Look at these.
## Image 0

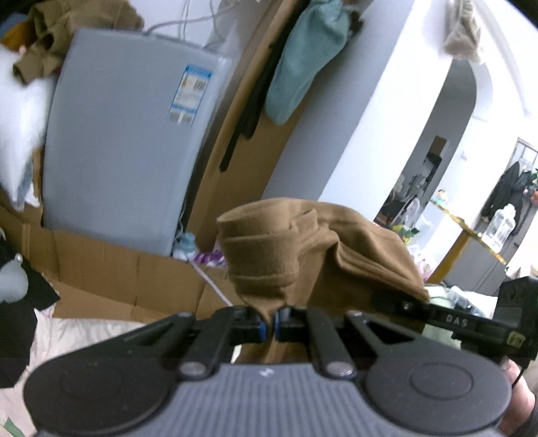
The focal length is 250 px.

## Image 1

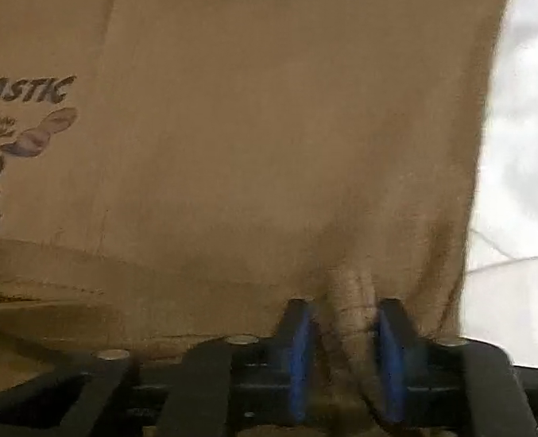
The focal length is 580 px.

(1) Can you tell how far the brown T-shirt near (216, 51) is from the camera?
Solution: 0.252 m
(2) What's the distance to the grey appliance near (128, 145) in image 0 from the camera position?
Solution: 0.521 m
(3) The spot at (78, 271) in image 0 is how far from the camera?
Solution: 0.631 m
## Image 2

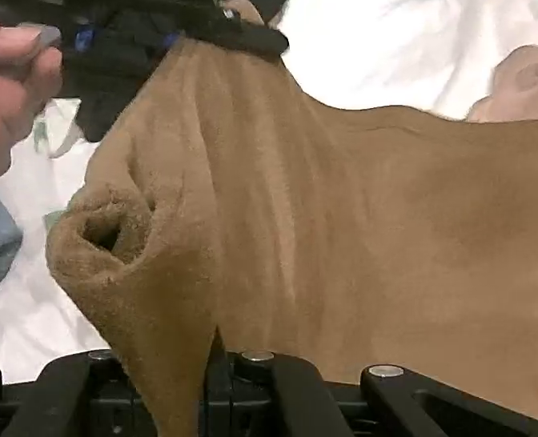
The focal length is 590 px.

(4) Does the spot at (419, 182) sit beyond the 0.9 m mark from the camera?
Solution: No
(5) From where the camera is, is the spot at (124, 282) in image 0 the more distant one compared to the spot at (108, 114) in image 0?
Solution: Yes
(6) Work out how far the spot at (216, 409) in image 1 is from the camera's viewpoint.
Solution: 0.077 m
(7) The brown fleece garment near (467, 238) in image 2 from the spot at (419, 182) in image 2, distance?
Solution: 0.055 m
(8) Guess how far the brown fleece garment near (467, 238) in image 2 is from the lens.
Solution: 0.341 m
